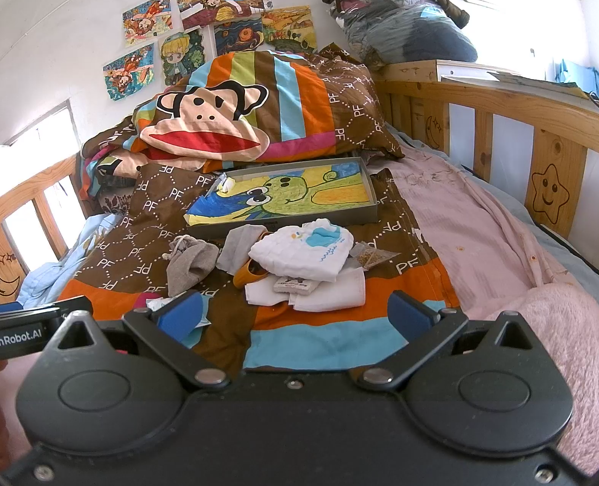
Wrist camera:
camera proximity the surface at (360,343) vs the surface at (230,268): the surface at (360,343)
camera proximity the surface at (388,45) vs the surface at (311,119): the surface at (311,119)
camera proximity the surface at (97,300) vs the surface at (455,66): the surface at (97,300)
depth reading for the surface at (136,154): 67 cm
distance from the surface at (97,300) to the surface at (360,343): 42 cm
